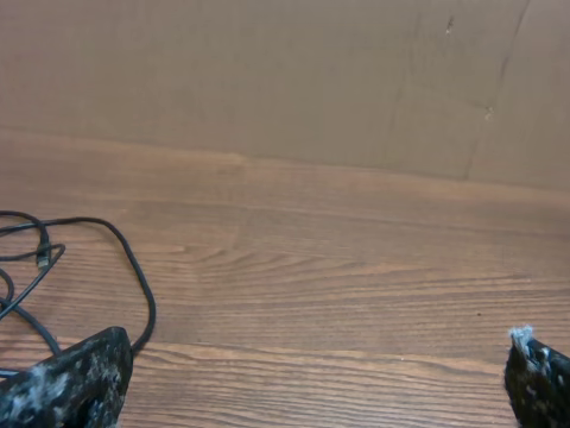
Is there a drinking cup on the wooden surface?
No, there is no cup in view.
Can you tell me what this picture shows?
A wooden surface with dark cables on the left, a plain brown panel behind it, and two dark, white-speckled gripper tips at the lower corners.
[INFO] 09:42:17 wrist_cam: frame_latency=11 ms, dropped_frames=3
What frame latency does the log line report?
11 ms
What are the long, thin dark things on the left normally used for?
Carrying power or data
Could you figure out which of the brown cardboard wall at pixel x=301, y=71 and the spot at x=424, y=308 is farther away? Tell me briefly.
The brown cardboard wall at pixel x=301, y=71 is more distant.
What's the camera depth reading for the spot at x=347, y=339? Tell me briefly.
313 mm from the camera.
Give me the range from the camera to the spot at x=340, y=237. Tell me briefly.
441 mm or so.
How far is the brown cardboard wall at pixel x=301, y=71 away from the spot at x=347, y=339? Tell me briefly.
Somewhere around 388 mm.
